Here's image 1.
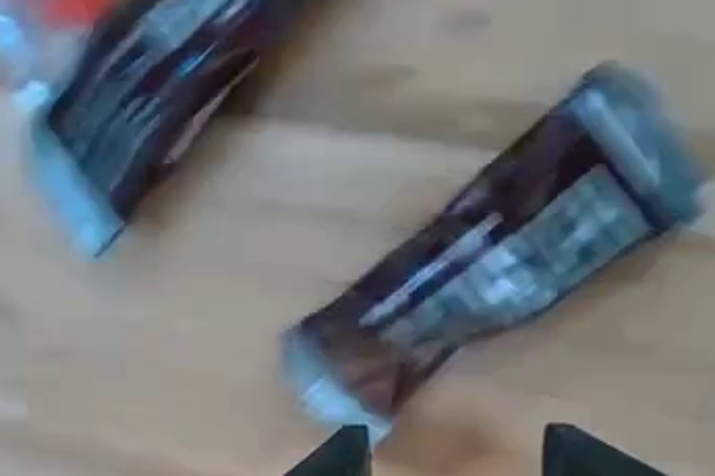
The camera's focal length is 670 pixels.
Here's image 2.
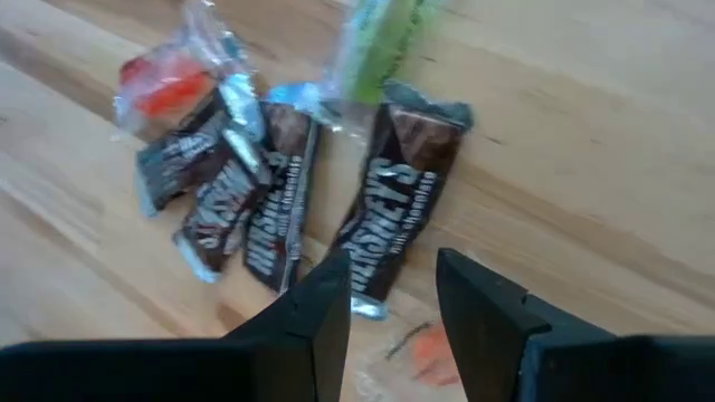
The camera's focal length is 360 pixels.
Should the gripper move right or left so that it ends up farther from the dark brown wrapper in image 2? right
